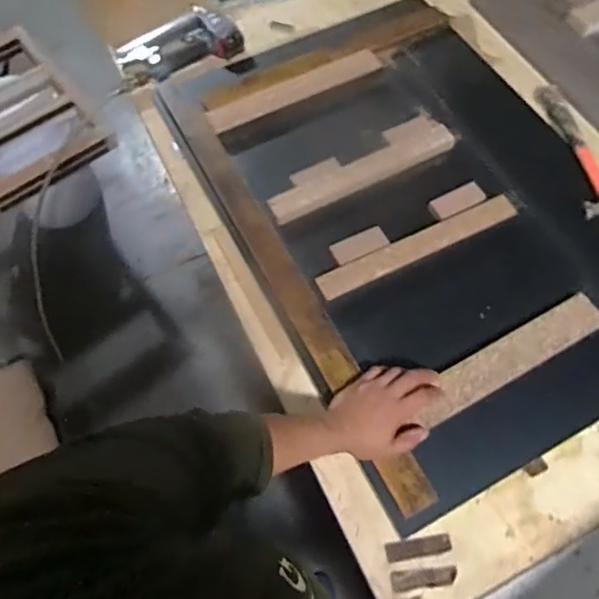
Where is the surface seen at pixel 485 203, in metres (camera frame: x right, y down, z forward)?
(0.276, -0.143, 0.787)

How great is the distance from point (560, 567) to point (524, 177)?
0.549 m

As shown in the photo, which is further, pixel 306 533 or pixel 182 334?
pixel 182 334

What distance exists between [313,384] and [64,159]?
1108 mm

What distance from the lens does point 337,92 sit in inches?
35.78

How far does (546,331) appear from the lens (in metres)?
0.689

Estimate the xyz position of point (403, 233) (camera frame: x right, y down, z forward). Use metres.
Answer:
(0.152, -0.097, 0.774)

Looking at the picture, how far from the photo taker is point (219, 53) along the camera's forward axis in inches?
38.19

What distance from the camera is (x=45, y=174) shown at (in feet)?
4.637

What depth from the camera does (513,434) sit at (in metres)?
0.672

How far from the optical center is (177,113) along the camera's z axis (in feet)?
2.905

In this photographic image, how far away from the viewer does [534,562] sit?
2.014 feet

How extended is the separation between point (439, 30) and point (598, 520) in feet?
2.785

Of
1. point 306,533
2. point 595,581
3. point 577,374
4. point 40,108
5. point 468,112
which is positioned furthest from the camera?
point 40,108

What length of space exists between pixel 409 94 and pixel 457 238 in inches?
12.01

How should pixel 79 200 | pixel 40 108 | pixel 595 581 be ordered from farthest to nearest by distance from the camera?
1. pixel 79 200
2. pixel 40 108
3. pixel 595 581

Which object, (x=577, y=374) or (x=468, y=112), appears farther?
(x=468, y=112)

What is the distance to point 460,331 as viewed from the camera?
2.388ft

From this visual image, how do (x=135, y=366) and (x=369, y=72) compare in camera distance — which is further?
(x=135, y=366)

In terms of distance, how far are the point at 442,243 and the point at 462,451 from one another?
28.6 centimetres

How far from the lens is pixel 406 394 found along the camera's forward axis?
0.633 meters

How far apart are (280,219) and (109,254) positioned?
3.952ft

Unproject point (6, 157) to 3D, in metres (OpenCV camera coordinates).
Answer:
(-0.843, -0.408, 1.523)
